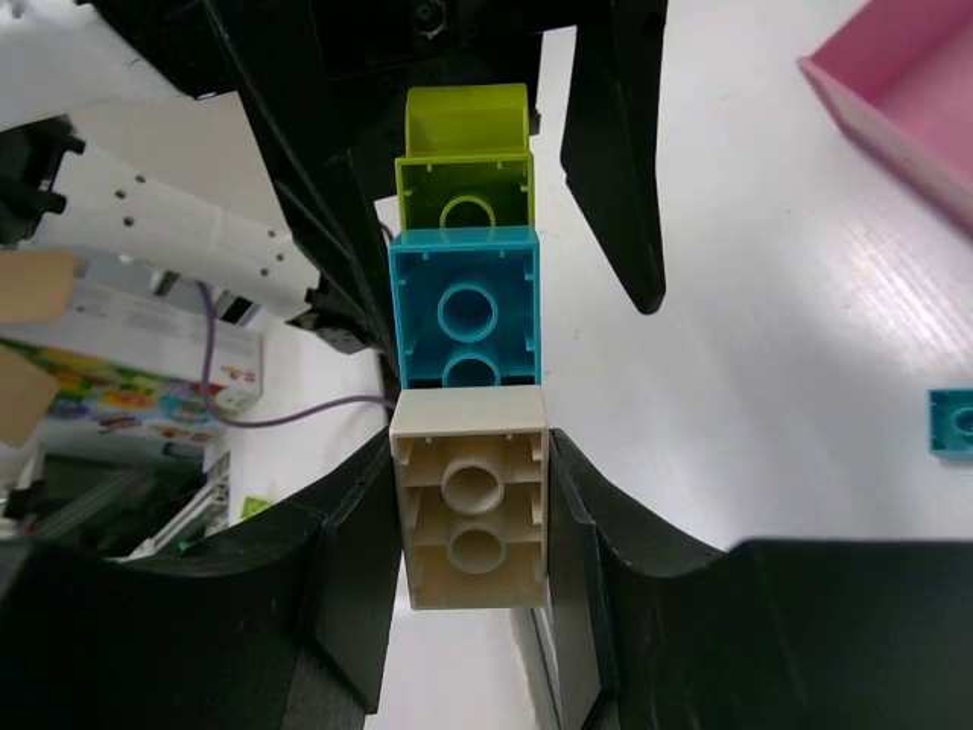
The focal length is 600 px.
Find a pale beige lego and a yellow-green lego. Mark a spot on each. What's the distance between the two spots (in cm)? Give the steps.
Pale beige lego: at (467, 444), depth ≈ 12.5 cm
Yellow-green lego: at (464, 174), depth ≈ 14.2 cm
Gap across the image ≈ 6.2 cm
Depth gap = 14.2 - 12.5 = 1.7 cm
Straight-line distance = sqrt(gap across the image^2 + depth gap^2) = sqrt(6.2^2 + 1.7^2) = 6.4 cm
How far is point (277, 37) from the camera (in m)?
0.138
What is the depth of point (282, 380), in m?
0.862
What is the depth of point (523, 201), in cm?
14.6
